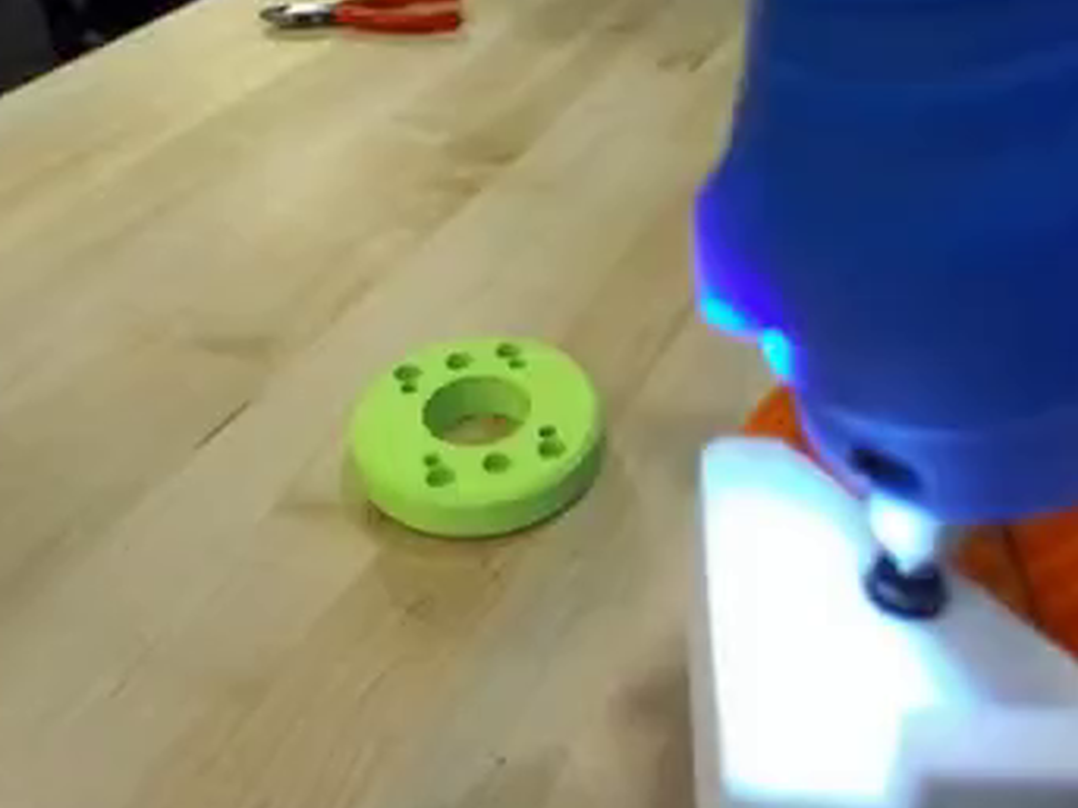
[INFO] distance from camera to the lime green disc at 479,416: 42.5 centimetres
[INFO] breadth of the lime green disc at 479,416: 8.6 centimetres
